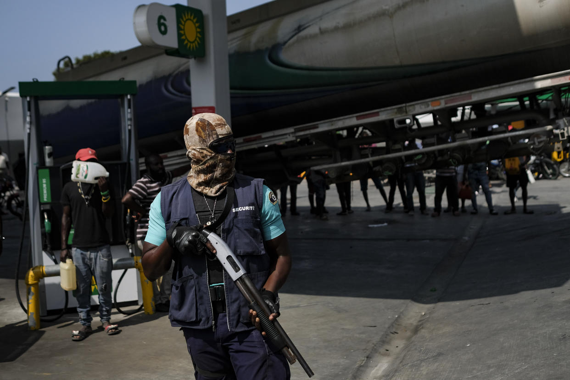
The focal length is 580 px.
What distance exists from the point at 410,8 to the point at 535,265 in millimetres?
3596

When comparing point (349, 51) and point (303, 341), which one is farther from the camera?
point (349, 51)

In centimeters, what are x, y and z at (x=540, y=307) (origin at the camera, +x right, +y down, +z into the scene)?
(239, 109, 544)

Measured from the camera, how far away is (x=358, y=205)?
16922mm

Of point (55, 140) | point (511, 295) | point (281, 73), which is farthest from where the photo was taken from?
point (55, 140)

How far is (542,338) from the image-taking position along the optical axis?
4.59m

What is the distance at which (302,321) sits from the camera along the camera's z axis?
606cm

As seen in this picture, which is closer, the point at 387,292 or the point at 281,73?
the point at 387,292

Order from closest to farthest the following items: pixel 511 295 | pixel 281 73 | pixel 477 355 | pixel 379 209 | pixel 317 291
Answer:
pixel 477 355 → pixel 511 295 → pixel 317 291 → pixel 281 73 → pixel 379 209

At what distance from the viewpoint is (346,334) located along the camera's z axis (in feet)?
18.2

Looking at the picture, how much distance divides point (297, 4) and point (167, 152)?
148 inches

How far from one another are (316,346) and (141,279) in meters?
2.32

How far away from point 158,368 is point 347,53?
4.94 meters

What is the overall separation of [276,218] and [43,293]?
4.63 m

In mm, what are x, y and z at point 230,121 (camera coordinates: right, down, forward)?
(-736, -929, 7891)

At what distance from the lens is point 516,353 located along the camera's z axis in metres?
4.44

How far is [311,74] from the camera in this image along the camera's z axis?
834 cm

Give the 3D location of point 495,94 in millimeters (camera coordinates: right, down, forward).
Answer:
(2681, -1219, 7426)

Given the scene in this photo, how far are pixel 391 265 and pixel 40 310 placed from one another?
479cm

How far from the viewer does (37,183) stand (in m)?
6.48

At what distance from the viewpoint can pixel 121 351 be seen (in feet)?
17.4

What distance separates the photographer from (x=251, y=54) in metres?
8.88
